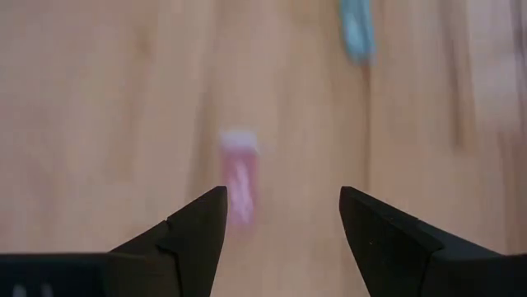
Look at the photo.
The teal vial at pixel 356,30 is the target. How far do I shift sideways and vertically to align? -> Needs 6.9 cm right and 7.1 cm up to point at the teal vial at pixel 356,30.
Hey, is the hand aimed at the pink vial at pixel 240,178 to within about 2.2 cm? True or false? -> false
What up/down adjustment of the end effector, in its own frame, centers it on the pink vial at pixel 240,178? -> The TCP, moving up or down in gripper coordinates to center on the pink vial at pixel 240,178, needs to go 3.4 cm down.
